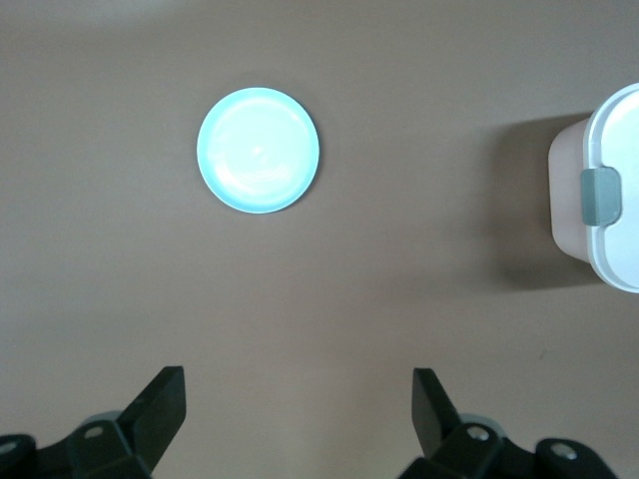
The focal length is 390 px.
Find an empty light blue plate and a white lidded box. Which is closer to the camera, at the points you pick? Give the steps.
Empty light blue plate: pixel (260, 151), depth ≈ 59.1 cm
White lidded box: pixel (611, 215), depth ≈ 43.0 cm
Comparison: 43.0 < 59.1
Closer to the camera: white lidded box
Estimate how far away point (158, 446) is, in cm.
12.6
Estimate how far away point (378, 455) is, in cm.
65.2
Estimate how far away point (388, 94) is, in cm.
57.6
